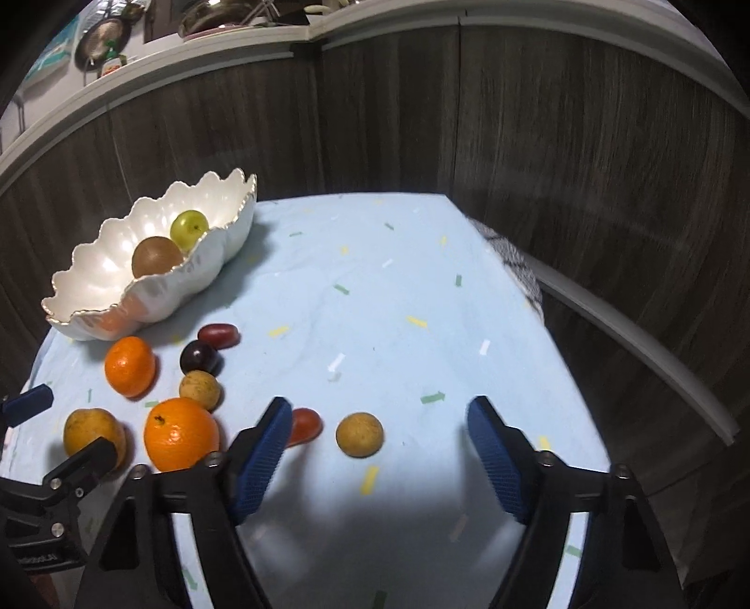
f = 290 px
If the small round tan fruit at <360, 436> were moved slightly leftward in the frame, would it get farther from the orange fruit at <181, 432> in the image? -> No
If I add a logo on one half, which half makes it overlap the orange fruit at <181, 432>, right or left? -> Left
Which direction, left or right, would you tug the green apple-like fruit at <188, 227> to get it nearer the middle of the image? -> Right
After trading the spots of the green apple-like fruit at <188, 227> and the small round tan fruit at <360, 436>, which way would the green apple-like fruit at <188, 227> have moved in the picture, left or right? -> Right
